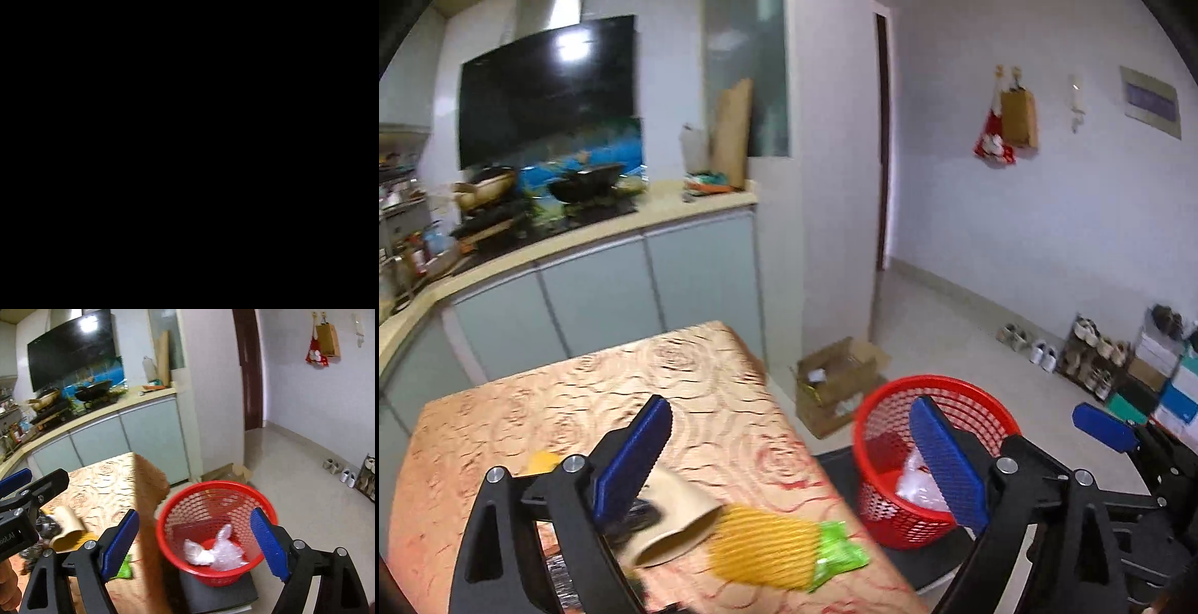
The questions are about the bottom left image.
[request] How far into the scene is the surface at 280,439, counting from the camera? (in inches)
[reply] 71.5
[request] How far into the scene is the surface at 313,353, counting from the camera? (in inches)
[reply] 38.2
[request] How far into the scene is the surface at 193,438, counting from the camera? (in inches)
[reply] 39.9
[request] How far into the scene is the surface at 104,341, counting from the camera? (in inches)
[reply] 39.3
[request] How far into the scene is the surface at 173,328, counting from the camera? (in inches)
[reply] 28.2
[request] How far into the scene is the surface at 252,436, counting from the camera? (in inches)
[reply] 77.3
